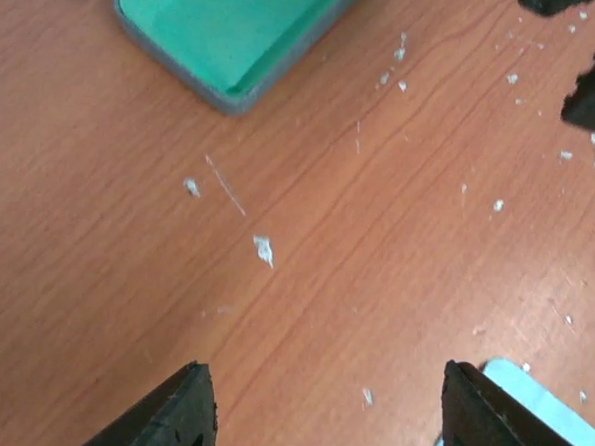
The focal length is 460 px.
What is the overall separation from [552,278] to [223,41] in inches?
7.13

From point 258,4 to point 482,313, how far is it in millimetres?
169

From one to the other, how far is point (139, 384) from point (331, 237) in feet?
0.30

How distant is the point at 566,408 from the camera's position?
0.620 ft

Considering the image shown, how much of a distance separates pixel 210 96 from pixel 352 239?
0.08m

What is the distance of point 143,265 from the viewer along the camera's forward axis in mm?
176

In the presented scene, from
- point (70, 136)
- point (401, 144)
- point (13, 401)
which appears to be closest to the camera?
point (13, 401)

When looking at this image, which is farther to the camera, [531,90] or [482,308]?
[531,90]

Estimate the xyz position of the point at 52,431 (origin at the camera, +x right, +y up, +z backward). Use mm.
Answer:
(-84, -72, -160)

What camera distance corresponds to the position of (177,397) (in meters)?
0.08

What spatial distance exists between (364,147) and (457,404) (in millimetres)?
133

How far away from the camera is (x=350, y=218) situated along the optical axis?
0.634ft

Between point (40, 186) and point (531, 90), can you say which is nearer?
point (40, 186)

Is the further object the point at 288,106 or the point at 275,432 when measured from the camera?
the point at 288,106

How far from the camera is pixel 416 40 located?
21.8cm

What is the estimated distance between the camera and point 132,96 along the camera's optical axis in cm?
19.0

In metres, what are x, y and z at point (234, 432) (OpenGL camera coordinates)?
(-0.023, -0.077, -0.169)

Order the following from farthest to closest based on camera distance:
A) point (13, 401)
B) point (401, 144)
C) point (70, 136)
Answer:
point (401, 144)
point (70, 136)
point (13, 401)

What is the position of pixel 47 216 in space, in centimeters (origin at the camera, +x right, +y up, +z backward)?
(-9.3, 0.2, -17.5)

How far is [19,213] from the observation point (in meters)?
0.17

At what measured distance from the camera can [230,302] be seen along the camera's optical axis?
0.585ft

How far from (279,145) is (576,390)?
0.17 metres

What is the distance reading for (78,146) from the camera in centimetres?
18.2
